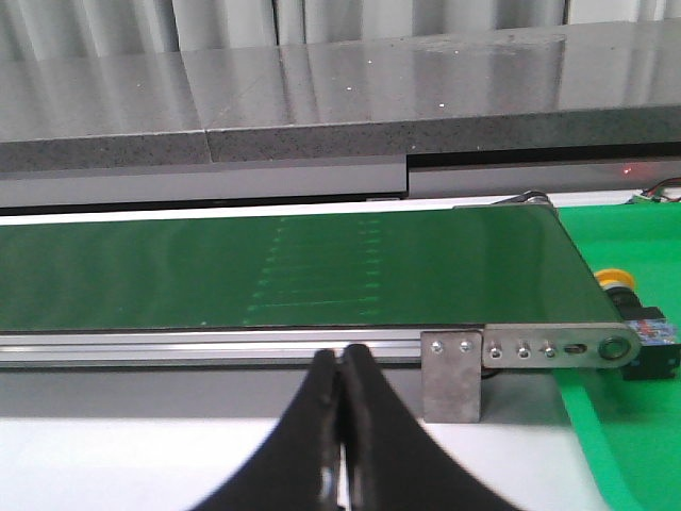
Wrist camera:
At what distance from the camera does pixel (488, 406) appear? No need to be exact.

31 cm

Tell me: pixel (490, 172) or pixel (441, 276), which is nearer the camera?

pixel (441, 276)

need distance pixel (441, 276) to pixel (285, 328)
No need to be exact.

10 cm

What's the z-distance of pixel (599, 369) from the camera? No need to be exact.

32 cm

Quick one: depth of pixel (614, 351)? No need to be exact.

26 cm

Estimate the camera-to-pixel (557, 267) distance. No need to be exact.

31 cm

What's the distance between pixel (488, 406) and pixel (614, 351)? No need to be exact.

8 cm

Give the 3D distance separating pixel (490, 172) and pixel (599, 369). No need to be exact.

27 cm

